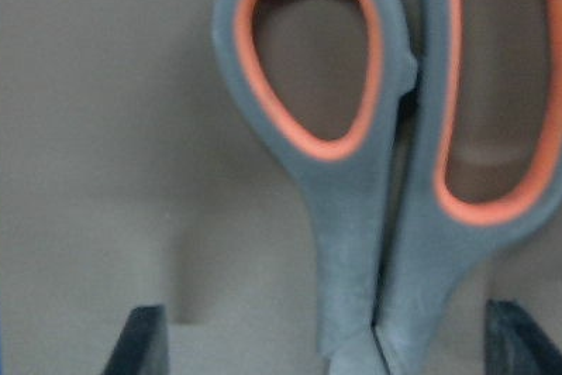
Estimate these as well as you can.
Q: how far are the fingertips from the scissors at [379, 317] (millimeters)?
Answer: 19
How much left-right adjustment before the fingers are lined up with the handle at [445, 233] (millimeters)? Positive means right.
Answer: 25
